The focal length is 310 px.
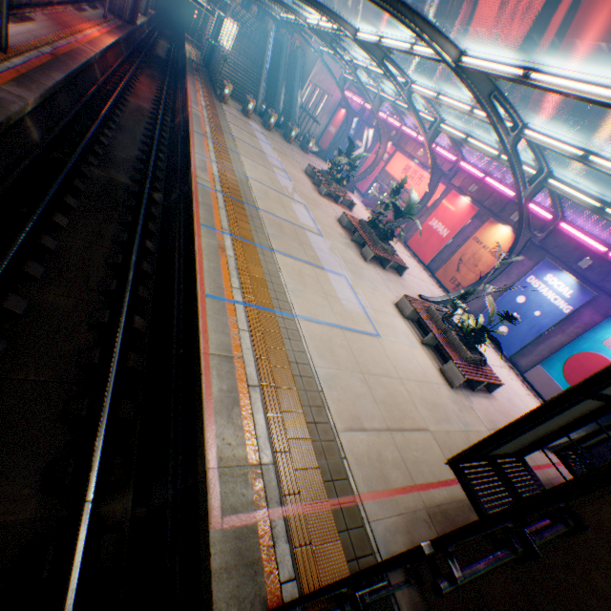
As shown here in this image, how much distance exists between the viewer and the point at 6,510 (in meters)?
3.75

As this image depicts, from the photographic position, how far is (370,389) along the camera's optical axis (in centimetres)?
743

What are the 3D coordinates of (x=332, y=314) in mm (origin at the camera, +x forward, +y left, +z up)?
(9055, -806, -269)

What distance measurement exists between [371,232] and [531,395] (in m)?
10.4

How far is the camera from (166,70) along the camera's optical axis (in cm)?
2716

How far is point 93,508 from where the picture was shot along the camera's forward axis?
407cm

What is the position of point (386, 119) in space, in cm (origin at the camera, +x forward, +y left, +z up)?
(2520, -666, 1532)

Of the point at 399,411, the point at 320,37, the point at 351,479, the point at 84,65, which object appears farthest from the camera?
the point at 320,37

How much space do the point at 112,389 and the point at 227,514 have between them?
2.81 meters

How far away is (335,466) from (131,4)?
3797cm

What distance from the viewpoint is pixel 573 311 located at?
43.4ft

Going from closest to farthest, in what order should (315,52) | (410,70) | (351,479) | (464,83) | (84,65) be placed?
1. (351,479)
2. (464,83)
3. (84,65)
4. (315,52)
5. (410,70)

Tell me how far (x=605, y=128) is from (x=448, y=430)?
1615 inches

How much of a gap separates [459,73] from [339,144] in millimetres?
23679

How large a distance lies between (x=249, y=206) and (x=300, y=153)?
17.8 meters

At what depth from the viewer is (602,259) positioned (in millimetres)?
12852

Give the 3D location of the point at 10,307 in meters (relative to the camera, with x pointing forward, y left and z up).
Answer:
(5.37, 5.18, -0.04)

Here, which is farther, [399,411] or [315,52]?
[315,52]

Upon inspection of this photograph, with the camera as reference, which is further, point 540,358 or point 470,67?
point 540,358

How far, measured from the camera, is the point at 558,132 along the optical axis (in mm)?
34375

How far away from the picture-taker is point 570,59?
20.0 meters

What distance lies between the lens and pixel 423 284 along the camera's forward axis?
677 inches
